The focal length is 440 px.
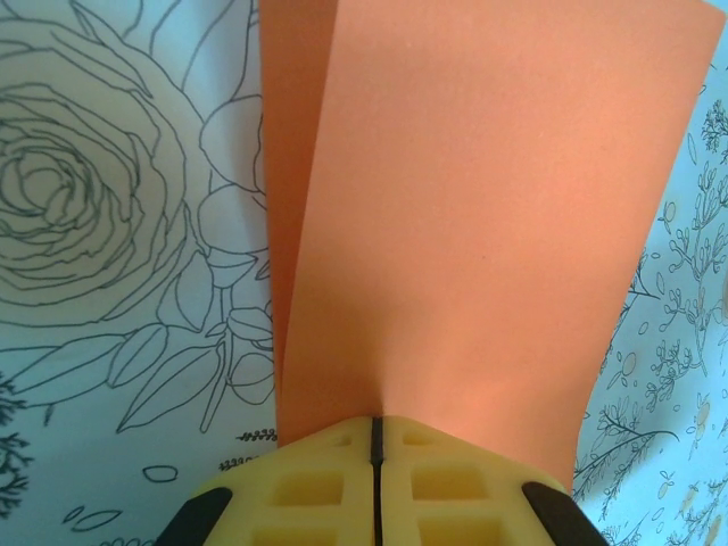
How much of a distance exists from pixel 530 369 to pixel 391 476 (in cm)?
6.8

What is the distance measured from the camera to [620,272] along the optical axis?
0.138 m

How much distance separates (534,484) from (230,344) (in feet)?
0.168

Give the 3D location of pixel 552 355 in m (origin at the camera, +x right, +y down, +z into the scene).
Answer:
(0.052, 0.023, 0.125)

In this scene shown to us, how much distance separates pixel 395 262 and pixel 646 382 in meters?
0.137

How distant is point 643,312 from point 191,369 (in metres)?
0.151

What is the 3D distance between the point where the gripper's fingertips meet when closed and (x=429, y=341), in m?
0.023

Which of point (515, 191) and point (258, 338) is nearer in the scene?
point (258, 338)

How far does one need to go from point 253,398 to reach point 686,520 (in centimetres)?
26.0

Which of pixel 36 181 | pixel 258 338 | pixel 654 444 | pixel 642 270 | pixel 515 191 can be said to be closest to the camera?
pixel 36 181

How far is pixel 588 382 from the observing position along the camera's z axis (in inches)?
5.50

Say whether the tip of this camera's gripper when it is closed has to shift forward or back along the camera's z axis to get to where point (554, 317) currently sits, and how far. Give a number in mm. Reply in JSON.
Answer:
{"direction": "forward", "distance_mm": 28}

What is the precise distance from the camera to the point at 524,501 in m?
0.059

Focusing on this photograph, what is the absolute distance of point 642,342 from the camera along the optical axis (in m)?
0.159

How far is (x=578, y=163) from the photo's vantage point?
0.114m

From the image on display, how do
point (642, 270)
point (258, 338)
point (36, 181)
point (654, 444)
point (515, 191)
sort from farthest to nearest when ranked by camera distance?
point (654, 444), point (642, 270), point (515, 191), point (258, 338), point (36, 181)

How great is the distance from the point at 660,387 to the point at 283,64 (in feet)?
0.609

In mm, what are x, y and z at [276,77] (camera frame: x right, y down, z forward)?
(-14, -31, 69)

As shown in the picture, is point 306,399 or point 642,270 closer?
point 306,399

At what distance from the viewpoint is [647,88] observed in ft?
0.413

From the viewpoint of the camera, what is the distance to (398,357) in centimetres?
9.3

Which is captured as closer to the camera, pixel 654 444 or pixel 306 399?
pixel 306 399

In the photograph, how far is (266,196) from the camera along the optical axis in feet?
0.236

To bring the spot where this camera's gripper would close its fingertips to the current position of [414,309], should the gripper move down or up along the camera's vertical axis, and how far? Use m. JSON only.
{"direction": "up", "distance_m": 0.027}

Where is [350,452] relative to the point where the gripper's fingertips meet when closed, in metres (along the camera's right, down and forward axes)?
(-0.005, -0.005, -0.020)

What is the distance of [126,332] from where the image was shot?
6.4cm

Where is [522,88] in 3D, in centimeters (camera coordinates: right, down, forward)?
(3.4, -4.1, 9.7)
